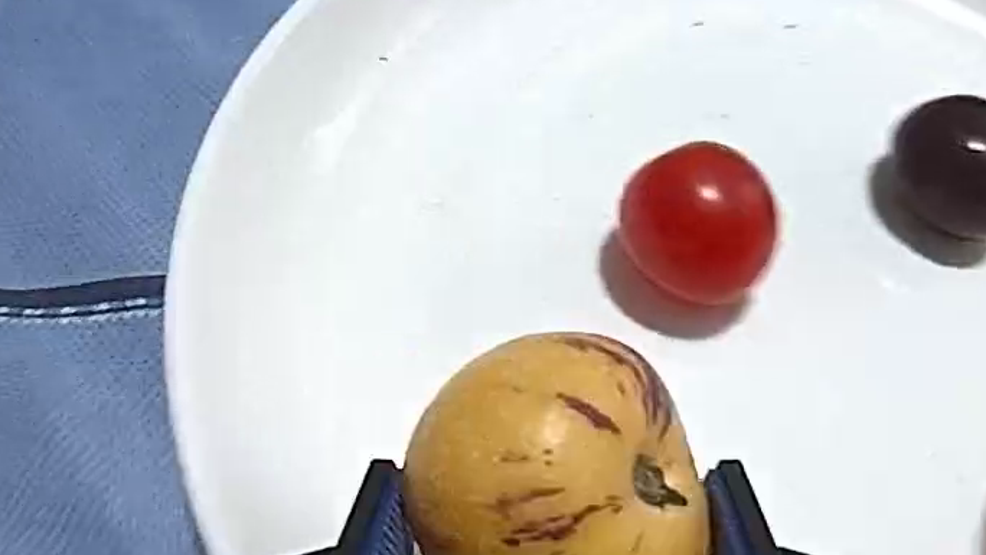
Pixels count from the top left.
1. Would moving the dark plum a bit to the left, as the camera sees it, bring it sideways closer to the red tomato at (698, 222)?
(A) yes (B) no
A
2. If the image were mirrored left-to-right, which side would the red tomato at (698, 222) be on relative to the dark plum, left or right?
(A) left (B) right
B
